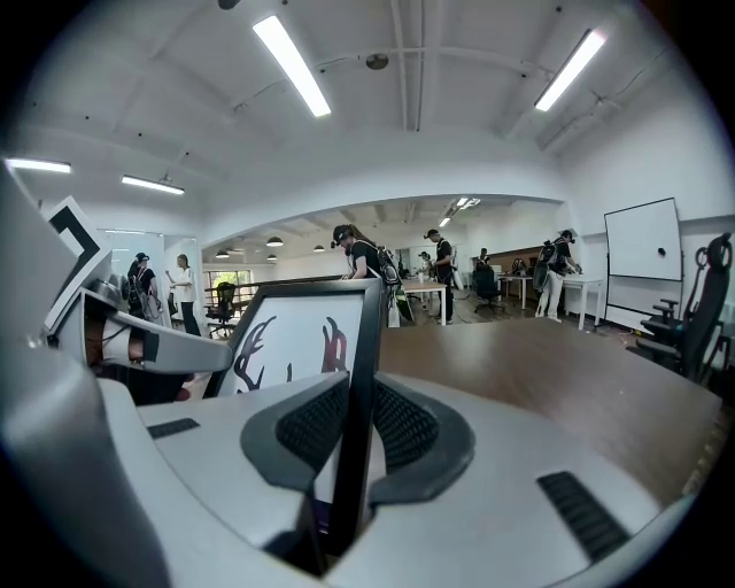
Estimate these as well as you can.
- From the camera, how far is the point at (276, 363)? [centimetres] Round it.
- Approximately 13 cm.
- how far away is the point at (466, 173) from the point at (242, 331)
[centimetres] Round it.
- Approximately 322 cm.
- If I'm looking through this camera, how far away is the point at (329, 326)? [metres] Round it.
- Approximately 0.14 m.
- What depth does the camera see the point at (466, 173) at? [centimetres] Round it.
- Approximately 216 cm.
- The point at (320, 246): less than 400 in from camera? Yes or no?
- Yes.
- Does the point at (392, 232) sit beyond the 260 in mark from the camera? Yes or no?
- No.
